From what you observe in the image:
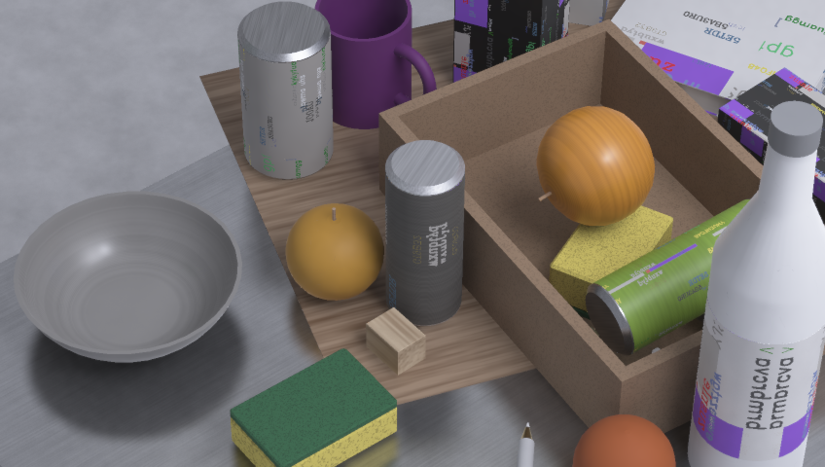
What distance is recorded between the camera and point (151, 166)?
286.9 centimetres

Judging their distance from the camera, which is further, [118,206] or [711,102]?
[711,102]

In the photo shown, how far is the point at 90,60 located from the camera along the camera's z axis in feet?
9.85

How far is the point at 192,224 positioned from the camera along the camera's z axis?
1743 mm

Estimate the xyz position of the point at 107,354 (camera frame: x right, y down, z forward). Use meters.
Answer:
(-0.202, 0.080, 1.640)

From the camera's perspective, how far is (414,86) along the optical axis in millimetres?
1894

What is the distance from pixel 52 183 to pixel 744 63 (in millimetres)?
1178

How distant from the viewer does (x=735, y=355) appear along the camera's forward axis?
59.87 inches

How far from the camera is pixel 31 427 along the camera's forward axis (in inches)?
64.98

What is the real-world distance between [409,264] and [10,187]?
1.26 m

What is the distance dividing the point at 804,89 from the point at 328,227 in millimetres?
364

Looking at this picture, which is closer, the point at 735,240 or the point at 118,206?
the point at 735,240

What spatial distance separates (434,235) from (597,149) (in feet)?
0.42

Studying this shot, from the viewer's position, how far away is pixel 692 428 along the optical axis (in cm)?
161.2

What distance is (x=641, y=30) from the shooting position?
1.91 meters

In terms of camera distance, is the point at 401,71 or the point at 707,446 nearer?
the point at 707,446

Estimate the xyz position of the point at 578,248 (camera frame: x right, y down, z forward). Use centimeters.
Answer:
(11.5, 1.0, 171.2)
